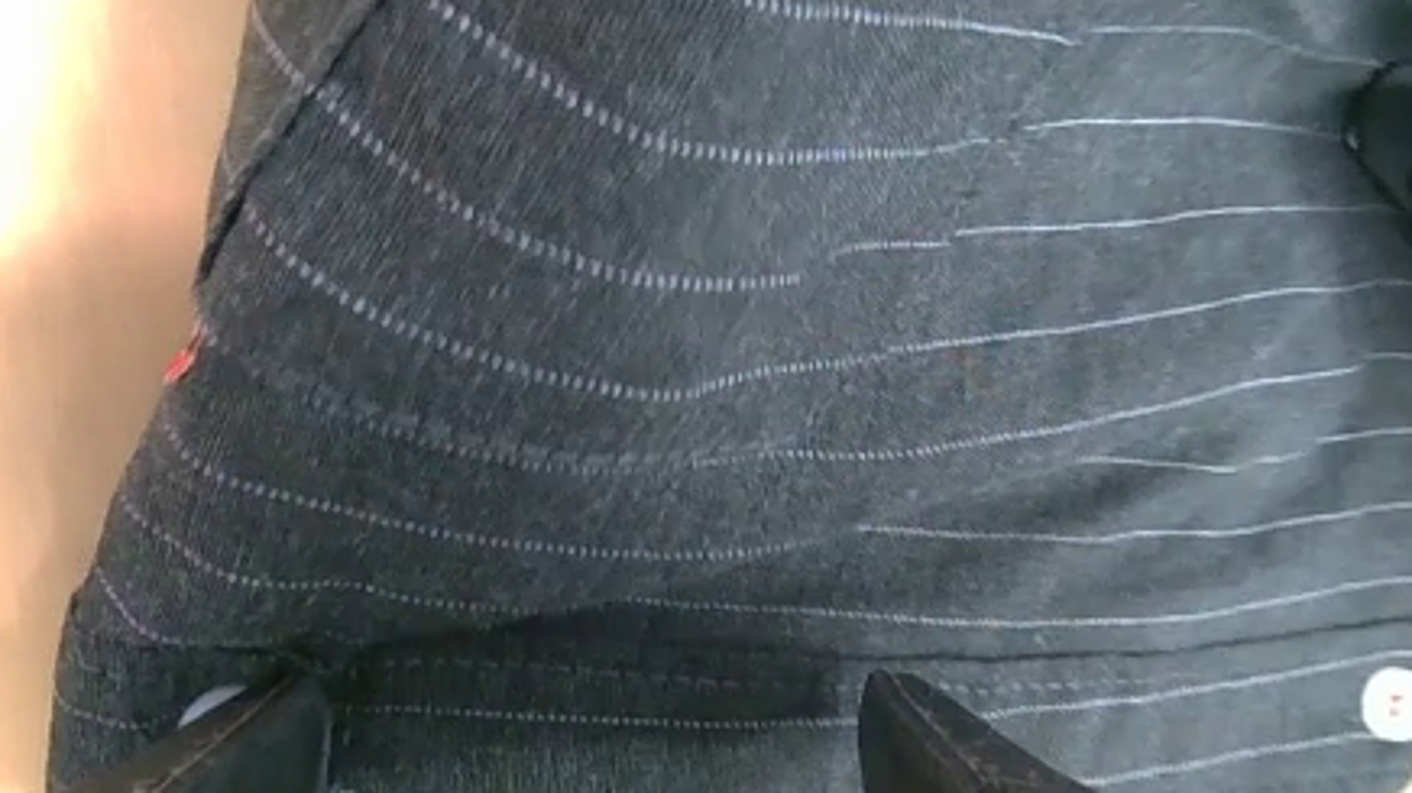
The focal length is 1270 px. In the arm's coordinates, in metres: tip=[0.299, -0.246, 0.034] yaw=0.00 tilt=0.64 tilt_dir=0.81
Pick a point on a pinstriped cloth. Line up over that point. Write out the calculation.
Pinstriped cloth: at (798, 247)
Spot straight below the gripper: (575, 682)
Offset right in the picture: about 0.019 m
Offset up in the picture: about 0.053 m
Picture right, in the arm's axes = (cos(yaw), sin(yaw)) = (cos(0.00), sin(0.00)) = (1.000, 0.000)
Picture up, in the arm's axes = (-sin(yaw), cos(yaw)) = (0.000, 1.000)
Move = offset right * picture right + offset up * picture up = 0.019 * (1.000, 0.000) + 0.053 * (0.000, 1.000) = (0.019, 0.053) m
Goal = tip + move = (0.299, -0.246) + (0.019, 0.053) = (0.318, -0.193) m
Length of the move = sqrt(0.019^2 + 0.053^2) = 0.056 m
Already lined up (within 0.02 m)? 0.056 >= 0.02, so no
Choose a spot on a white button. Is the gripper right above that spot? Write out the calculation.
White button: at (1394, 694)
Spot straight below the gripper: (575, 682)
Offset right in the picture: about 0.142 m
Offset up in the picture: about -0.034 m
Picture right, in the arm's axes = (cos(yaw), sin(yaw)) = (cos(0.00), sin(0.00)) = (1.000, 0.000)
Picture up, in the arm's axes = (-sin(yaw), cos(yaw)) = (0.000, 1.000)
Move = offset right * picture right + offset up * picture up = 0.142 * (1.000, 0.000) + (-0.034) * (0.000, 1.000) = (0.142, -0.034) m
Goal = tip + move = (0.299, -0.246) + (0.142, -0.034) = (0.441, -0.280) m
Length of the move = sqrt(0.142^2 + (-0.034)^2) = 0.146 m
Lined up (within 0.02 m)? 0.146 >= 0.02, so no
